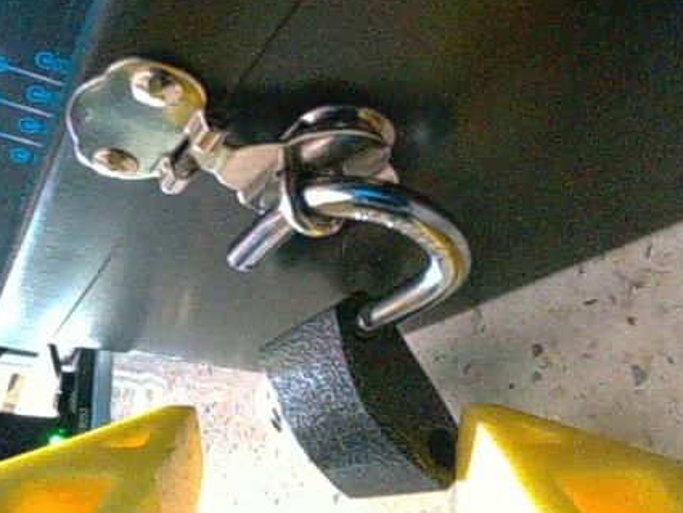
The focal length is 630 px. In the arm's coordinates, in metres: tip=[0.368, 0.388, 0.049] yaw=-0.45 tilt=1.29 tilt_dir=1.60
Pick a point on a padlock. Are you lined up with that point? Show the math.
Padlock: pixel (357, 399)
Going straight down, the gripper lands at: (341, 438)
Gap right in the picture ≈ 0.005 m
Gap up in the picture ≈ 0.005 m
Picture right, in the arm's axes = (cos(yaw), sin(yaw)) = (cos(-0.45), sin(-0.45)) = (0.900, -0.435)
Picture up, in the arm's axes = (-sin(yaw), cos(yaw)) = (0.435, 0.900)
Move = gap right × picture right + gap up × picture up = 0.005 × (0.900, -0.435) + 0.005 × (0.435, 0.900) = (0.007, 0.002) m
Target = tip + move = (0.368, 0.388) + (0.007, 0.002) = (0.375, 0.390) m
Length of the move = √(0.007² + 0.002²) = 0.007 m
Lined up (within 0.02 m)? 0.007 < 0.02, so yes
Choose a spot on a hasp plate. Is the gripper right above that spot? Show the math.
Hasp plate: pixel (132, 116)
Going straight down, the gripper lands at: (341, 438)
Gap right in the picture ≈ 0.024 m (measured parallel to the ground, though from here the point appears left of the landing spot)
Gap up in the picture ≈ 0.027 m
Picture right, in the arm's axes = (cos(yaw), sin(yaw)) = (cos(-0.45), sin(-0.45)) = (0.900, -0.435)
Picture up, in the arm's axes = (-sin(yaw), cos(yaw)) = (0.435, 0.900)
Move = gap right × picture right + gap up × picture up = 0.024 × (0.900, -0.435) + 0.027 × (0.435, 0.900) = (0.033, 0.014) m
Target = tip + move = (0.368, 0.388) + (0.033, 0.014) = (0.401, 0.402) m
Length of the move = √(0.033² + 0.014²) = 0.036 m
Lined up (within 0.02 m)? 0.036 ≥ 0.02, so no
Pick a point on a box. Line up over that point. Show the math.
Box: pixel (527, 4)
Going straight down, the gripper lands at: (341, 438)
Gap right in the picture ≈ 0.056 m
Gap up in the picture ≈ 0.031 m
Picture right, in the arm's axes = (cos(yaw), sin(yaw)) = (cos(-0.45), sin(-0.45)) = (0.900, -0.435)
Picture up, in the arm's axes = (-sin(yaw), cos(yaw)) = (0.435, 0.900)
Move = gap right × picture right + gap up × picture up = 0.056 × (0.900, -0.435) + 0.031 × (0.435, 0.900) = (0.064, 0.004) m
Target = tip + move = (0.368, 0.388) + (0.064, 0.004) = (0.432, 0.392) m
Length of the move = √(0.064² + 0.004²) = 0.064 m
Lined up already (within 0.02 m)? 0.064 ≥ 0.02, so no
